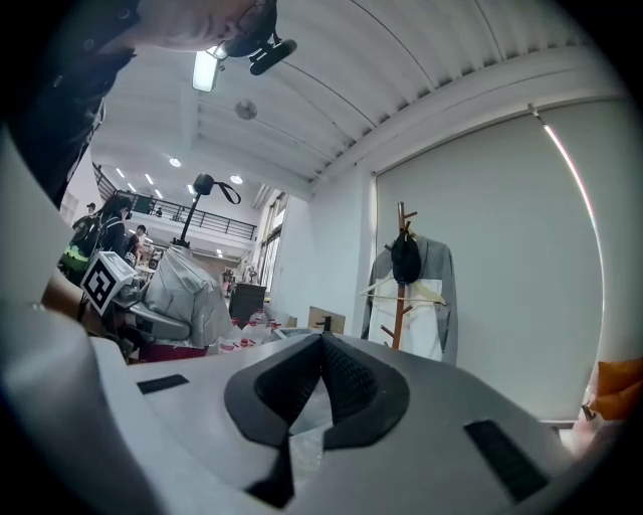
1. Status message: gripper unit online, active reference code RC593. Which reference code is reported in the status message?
The status message reports the reference code RC593.
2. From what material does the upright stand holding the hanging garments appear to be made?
The stand appears to be made of wood.
3. Which is further off, the spot located at (x=448, y=277) or the coat rack located at (x=399, y=293)?
coat rack
4. What's the 3D distance the coat rack located at (x=399, y=293) to the spot located at (x=448, y=277) (cm)? Roughly is fine.
23
5. Please report the distance between the lens and the spot at pixel (x=363, y=153). (in cm) Roughly is fine.
153
6. For this image, determine the depth of the dark cap located at (x=406, y=259). (in cm) Roughly is fine.
59
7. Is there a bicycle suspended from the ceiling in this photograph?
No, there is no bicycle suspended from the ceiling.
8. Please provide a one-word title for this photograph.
Workspace
